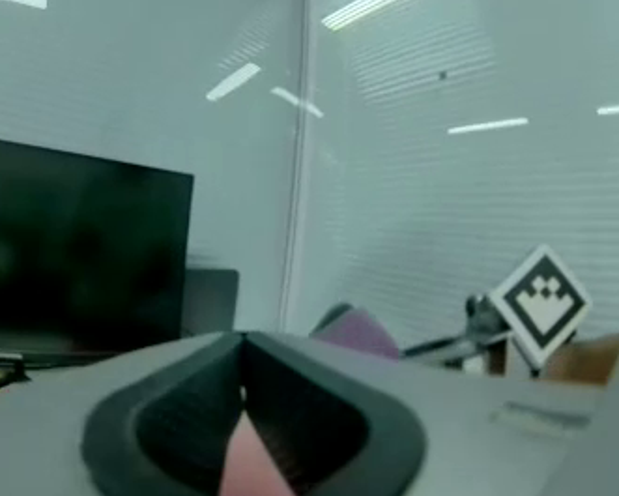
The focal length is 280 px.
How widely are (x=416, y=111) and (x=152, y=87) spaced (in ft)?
2.367

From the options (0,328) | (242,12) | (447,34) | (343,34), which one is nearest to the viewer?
(0,328)

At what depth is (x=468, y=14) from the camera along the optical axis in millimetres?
601

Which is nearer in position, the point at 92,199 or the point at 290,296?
the point at 92,199

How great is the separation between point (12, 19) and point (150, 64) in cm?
37.9

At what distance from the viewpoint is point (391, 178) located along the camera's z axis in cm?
79.0

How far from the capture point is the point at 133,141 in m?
0.568

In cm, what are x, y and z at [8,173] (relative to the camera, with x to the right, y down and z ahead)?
(-48.4, -10.5, 28.2)

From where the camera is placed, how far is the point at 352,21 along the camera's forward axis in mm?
833

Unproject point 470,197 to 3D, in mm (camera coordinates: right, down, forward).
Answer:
(387, -107, 662)

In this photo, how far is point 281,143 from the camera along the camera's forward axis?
3.027 ft

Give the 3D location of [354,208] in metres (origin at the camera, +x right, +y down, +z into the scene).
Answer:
(0.136, -0.116, 0.865)

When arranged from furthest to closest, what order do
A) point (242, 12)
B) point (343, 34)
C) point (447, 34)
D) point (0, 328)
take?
point (343, 34) > point (242, 12) > point (447, 34) > point (0, 328)

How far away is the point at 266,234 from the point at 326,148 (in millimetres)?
353

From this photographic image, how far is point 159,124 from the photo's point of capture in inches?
23.99

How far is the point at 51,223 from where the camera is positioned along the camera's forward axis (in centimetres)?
34.8

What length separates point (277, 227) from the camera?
0.954 metres

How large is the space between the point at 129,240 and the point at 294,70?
860mm

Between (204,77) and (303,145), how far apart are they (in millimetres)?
422

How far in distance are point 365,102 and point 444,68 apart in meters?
0.252

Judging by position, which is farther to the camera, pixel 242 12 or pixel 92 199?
pixel 242 12

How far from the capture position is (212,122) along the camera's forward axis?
721 mm

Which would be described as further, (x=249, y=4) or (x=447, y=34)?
(x=249, y=4)
